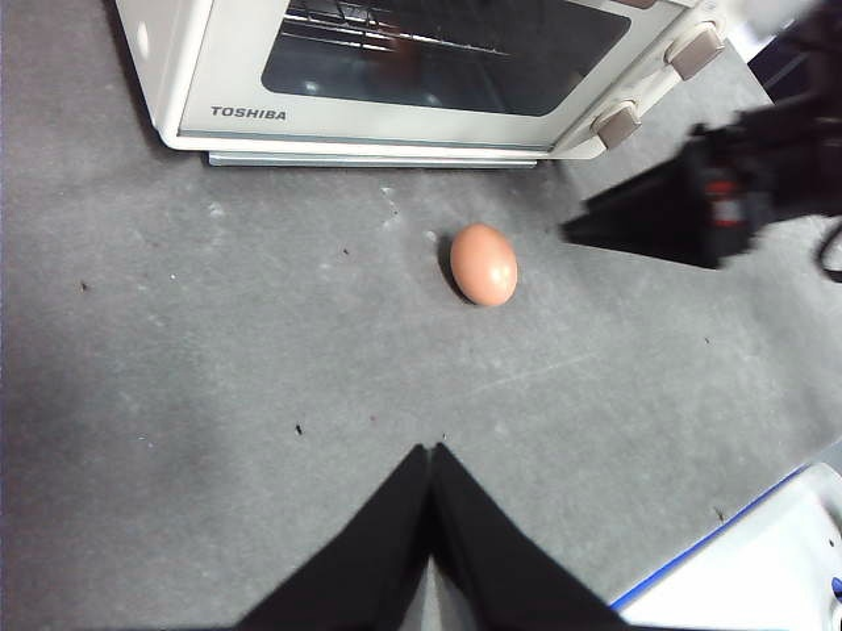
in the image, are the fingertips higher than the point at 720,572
Yes
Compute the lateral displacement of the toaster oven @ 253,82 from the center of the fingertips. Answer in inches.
Left 3.5 in
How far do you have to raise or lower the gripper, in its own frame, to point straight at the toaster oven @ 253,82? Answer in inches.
Up 3.0 in
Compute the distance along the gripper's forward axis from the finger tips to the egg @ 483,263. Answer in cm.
~27.7 cm
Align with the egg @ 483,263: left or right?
Right
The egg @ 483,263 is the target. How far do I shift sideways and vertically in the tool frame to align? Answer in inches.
Right 1.3 in and down 1.4 in
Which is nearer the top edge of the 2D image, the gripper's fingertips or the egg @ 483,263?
The egg @ 483,263
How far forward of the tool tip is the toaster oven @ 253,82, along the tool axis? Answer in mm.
~211 mm
